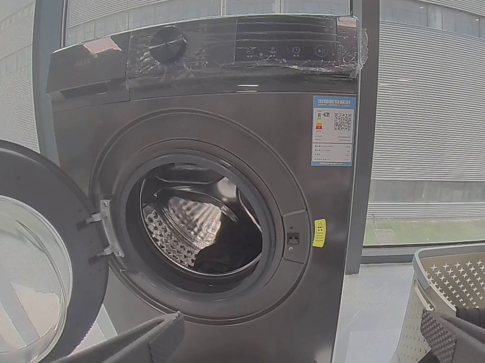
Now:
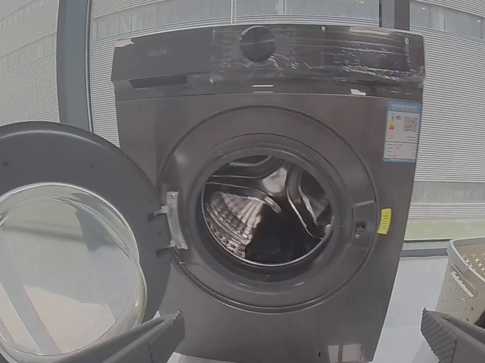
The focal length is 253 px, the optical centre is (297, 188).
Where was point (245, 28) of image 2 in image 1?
[156, 30]
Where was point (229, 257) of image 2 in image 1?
[170, 265]
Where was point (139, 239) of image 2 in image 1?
[70, 247]
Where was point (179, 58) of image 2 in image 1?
[100, 66]
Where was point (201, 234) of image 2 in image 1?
[136, 242]
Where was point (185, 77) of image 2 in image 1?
[106, 85]
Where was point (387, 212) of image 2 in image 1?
[321, 222]
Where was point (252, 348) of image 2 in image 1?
[200, 358]
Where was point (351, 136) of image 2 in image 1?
[272, 138]
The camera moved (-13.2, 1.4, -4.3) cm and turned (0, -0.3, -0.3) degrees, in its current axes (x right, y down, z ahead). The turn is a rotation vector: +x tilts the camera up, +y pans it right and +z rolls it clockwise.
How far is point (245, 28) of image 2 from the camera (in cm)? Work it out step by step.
In image 1: (156, 30)
Lens distortion: too large to triangulate
Depth ≈ 38.3 cm
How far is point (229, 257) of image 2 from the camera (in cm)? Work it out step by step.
In image 1: (170, 265)
Lens distortion: too large to triangulate
Depth ≈ 59.0 cm
